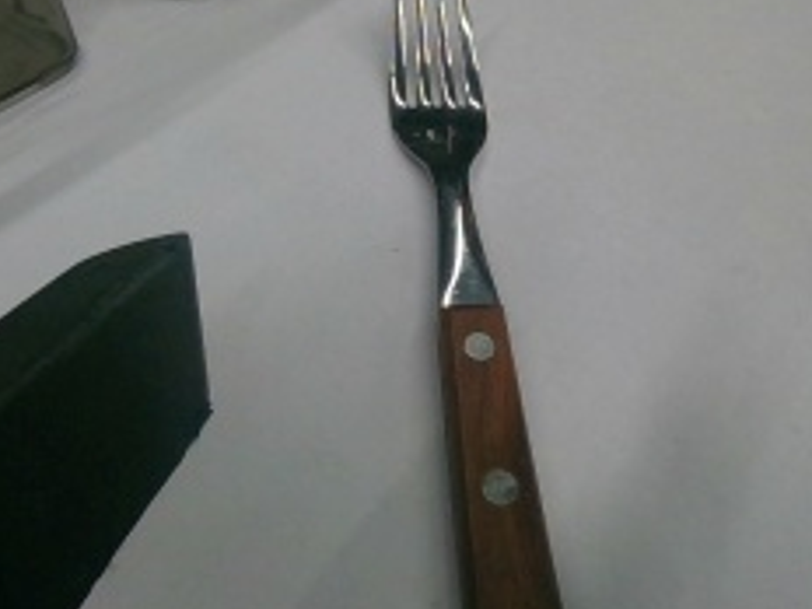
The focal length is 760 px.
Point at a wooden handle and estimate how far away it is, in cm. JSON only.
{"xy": [509, 582], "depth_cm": 11.5}
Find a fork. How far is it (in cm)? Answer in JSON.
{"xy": [439, 106], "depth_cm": 19.5}
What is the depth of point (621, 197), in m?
0.18
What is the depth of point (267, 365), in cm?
14.5
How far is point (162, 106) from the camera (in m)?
0.19
